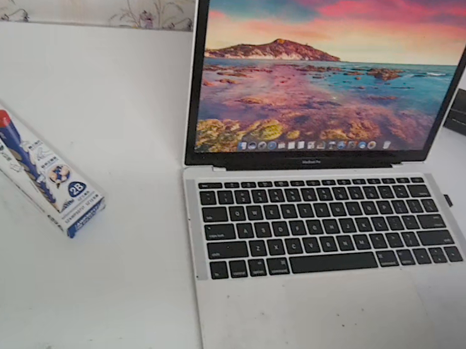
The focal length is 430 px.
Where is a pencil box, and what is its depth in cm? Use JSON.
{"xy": [39, 171], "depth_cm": 42.8}
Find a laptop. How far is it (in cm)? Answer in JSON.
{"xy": [342, 284], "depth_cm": 41.4}
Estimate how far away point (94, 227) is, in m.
0.418
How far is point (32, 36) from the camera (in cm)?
56.3
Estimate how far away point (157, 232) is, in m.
0.424
